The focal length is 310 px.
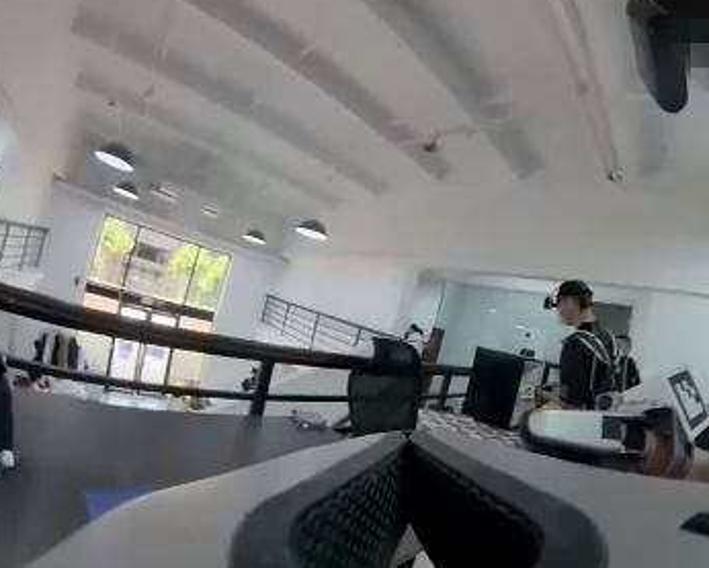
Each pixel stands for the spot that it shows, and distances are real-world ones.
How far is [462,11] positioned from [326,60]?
121.0 cm

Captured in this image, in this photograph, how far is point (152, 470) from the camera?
62.5cm

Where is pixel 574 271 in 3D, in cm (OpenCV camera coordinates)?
(233.6, -13.0, 277.9)

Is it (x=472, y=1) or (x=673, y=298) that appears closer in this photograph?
(x=472, y=1)

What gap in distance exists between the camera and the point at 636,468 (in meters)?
0.17

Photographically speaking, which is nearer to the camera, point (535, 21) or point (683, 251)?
point (535, 21)

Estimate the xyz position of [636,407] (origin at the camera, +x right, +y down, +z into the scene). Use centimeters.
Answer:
(23.1, 10.7, 18.4)

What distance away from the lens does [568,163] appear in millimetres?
2607

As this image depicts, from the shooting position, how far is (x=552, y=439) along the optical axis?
18.7cm

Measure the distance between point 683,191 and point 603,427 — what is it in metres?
3.91

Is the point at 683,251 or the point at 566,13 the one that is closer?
the point at 566,13

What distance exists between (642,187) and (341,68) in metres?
3.33

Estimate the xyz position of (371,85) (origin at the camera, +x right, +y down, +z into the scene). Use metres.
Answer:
(0.104, -1.793, 2.511)

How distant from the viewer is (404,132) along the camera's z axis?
299.5cm

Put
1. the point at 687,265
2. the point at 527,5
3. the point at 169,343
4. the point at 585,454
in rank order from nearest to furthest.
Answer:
the point at 585,454, the point at 169,343, the point at 527,5, the point at 687,265

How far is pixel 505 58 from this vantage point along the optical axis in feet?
6.09

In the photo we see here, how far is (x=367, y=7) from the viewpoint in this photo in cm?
168.4

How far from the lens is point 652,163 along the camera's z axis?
6.760 feet

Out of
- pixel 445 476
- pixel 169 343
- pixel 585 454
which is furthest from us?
pixel 169 343

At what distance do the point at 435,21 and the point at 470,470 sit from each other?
8.675 ft

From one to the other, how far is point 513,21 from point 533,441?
2529 millimetres

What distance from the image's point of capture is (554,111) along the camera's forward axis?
211.4 centimetres

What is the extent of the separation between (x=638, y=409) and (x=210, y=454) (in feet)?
3.13
